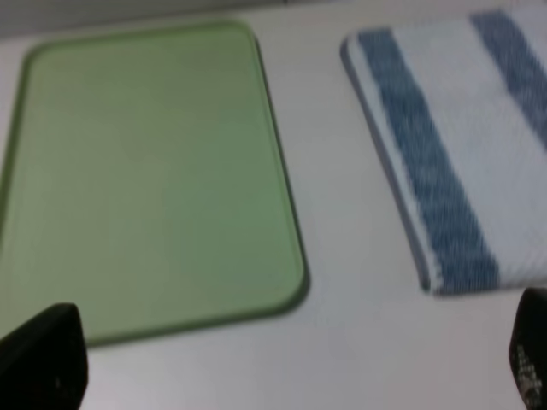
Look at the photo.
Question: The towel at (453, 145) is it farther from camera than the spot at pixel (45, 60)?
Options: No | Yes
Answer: No

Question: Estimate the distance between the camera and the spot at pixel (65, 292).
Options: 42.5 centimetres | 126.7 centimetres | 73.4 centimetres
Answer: 42.5 centimetres

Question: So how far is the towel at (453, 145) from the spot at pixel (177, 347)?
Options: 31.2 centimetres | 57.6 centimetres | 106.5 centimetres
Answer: 31.2 centimetres

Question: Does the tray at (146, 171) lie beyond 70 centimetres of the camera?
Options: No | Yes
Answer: No

